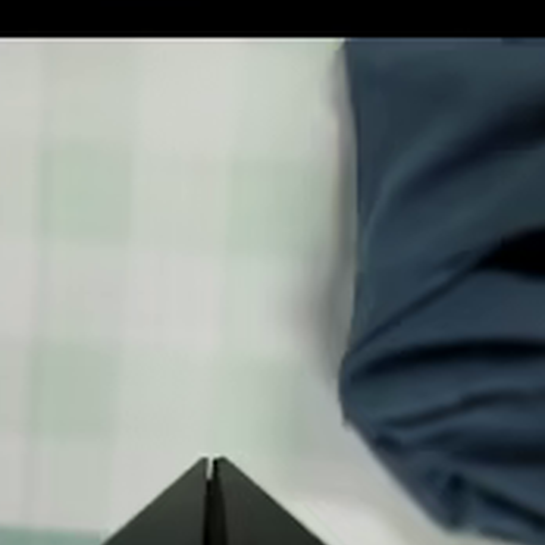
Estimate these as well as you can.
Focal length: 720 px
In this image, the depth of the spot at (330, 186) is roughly 32 centimetres.
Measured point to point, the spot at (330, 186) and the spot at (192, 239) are 6 centimetres apart.
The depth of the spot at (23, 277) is 31 centimetres.
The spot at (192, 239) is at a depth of 32 centimetres.
